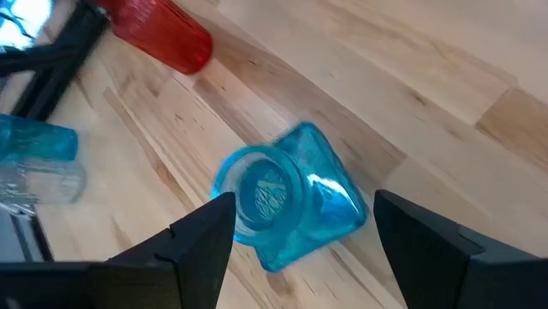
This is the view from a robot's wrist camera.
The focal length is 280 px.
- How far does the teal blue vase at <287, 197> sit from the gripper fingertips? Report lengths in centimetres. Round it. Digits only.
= 2
